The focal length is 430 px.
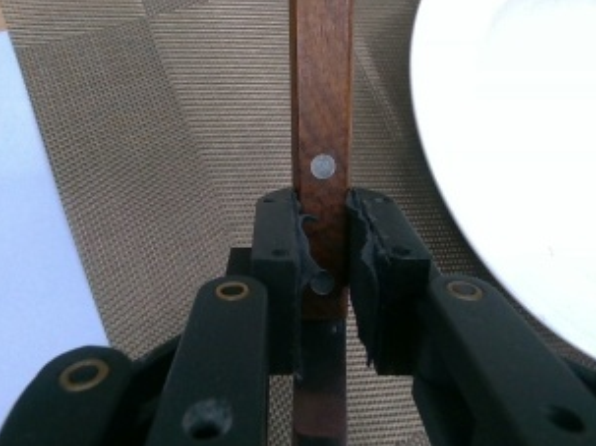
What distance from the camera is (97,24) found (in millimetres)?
181

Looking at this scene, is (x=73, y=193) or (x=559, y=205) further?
(x=559, y=205)

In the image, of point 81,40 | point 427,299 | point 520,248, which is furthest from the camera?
point 81,40

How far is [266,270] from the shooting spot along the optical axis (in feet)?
0.246

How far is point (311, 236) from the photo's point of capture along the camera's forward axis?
9.8 centimetres

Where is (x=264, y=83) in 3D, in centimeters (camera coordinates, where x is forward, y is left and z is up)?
(18.8, 1.5, 6.2)

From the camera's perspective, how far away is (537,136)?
0.644 ft

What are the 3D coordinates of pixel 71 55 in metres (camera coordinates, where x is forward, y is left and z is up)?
(0.176, 0.097, 0.071)

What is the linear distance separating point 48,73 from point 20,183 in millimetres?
48

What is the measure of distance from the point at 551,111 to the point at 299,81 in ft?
0.532

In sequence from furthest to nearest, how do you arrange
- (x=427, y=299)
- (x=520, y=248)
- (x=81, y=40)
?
(x=81, y=40), (x=520, y=248), (x=427, y=299)

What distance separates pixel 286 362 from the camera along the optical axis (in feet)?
0.253

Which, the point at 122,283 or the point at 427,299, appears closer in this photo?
the point at 427,299

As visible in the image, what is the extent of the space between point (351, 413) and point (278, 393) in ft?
0.097

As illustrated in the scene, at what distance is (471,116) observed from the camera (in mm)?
169

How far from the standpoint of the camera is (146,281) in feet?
0.533

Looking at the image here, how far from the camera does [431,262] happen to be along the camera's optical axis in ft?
0.250

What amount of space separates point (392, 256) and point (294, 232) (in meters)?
0.019

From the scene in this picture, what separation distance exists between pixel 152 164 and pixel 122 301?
5.6 centimetres

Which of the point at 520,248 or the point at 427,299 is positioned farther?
the point at 520,248

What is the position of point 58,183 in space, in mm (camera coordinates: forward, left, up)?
(163, 94, 15)

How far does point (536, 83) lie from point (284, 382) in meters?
0.174

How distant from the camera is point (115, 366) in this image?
59 mm
